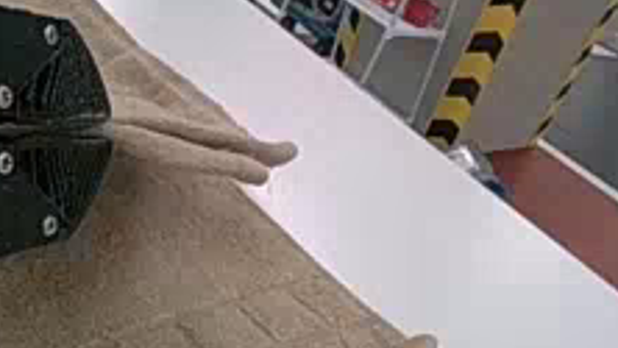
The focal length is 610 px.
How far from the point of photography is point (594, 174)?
9.586 feet

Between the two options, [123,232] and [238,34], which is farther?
[238,34]

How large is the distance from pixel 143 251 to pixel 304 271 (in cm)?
7.7

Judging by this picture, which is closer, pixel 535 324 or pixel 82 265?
pixel 82 265

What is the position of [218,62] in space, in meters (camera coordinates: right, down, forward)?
(-0.073, -0.090, 0.481)

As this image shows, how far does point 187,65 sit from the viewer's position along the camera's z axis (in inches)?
17.89

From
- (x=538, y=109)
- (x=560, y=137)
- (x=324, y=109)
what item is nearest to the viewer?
(x=324, y=109)

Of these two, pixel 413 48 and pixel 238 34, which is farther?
pixel 413 48

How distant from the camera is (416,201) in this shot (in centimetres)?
40.1

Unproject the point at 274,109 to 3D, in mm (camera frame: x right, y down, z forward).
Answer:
(-26, -48, 444)

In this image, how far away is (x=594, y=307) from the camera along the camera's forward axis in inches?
14.38

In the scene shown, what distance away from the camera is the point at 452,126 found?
237.4cm

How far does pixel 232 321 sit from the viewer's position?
0.836 ft

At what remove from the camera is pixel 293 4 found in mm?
2938

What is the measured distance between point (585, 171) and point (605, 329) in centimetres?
281.3

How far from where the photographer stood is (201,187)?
12.06 inches

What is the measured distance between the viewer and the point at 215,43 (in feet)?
1.685

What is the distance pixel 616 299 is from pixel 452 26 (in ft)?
6.662

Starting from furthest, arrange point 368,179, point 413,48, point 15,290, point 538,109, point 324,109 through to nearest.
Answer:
point 538,109, point 413,48, point 324,109, point 368,179, point 15,290

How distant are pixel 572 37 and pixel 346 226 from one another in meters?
2.492

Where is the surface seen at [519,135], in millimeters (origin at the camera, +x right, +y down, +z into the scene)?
(962, -181, 2760)

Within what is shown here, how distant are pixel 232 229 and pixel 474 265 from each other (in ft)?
0.497

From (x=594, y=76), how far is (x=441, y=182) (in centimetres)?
482.9
